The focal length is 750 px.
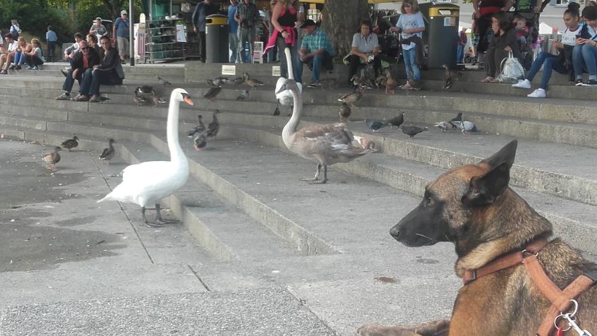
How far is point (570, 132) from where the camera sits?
9.01 metres

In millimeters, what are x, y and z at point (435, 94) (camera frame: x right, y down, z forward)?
(2416, -1289, 13370)

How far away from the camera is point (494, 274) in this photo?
297 centimetres

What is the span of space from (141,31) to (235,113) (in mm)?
17142

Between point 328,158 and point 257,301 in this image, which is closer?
point 257,301

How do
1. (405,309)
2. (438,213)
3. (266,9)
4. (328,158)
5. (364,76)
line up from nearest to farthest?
(438,213) → (405,309) → (328,158) → (364,76) → (266,9)

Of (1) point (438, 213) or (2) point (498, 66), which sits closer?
(1) point (438, 213)

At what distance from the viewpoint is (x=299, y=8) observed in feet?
60.2

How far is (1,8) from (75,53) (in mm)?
38746

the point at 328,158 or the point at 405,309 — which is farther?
the point at 328,158

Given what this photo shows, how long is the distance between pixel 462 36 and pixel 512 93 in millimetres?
19475

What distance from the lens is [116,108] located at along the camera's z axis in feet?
57.9

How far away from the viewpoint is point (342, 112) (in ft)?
40.2

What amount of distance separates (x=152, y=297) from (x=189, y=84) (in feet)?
47.4

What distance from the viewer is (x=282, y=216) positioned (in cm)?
677

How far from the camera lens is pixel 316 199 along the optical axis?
7.70m

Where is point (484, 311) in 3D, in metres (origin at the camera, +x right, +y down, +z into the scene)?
(0.71, 0.55, 2.92)

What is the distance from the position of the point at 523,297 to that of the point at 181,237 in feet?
18.2

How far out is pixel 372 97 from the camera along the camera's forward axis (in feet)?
45.2

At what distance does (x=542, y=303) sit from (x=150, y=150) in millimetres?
11288

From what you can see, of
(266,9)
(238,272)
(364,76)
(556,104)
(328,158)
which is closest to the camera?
(238,272)

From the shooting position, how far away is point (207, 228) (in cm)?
725

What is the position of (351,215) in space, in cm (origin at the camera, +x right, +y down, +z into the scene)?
(48, 43, 689)
